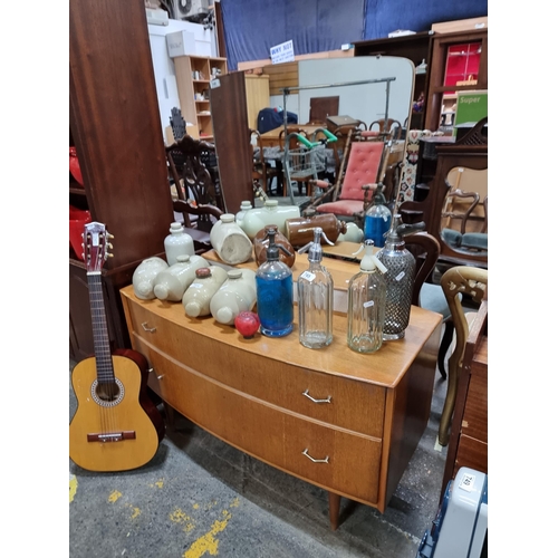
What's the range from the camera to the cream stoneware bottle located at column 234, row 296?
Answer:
1.50 m
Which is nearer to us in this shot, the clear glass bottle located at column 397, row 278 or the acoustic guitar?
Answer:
the clear glass bottle
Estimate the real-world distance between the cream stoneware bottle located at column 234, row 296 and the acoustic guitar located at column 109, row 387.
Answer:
0.63 m
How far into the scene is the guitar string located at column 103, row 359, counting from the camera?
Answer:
1.70 m
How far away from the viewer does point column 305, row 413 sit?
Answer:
1.40 m
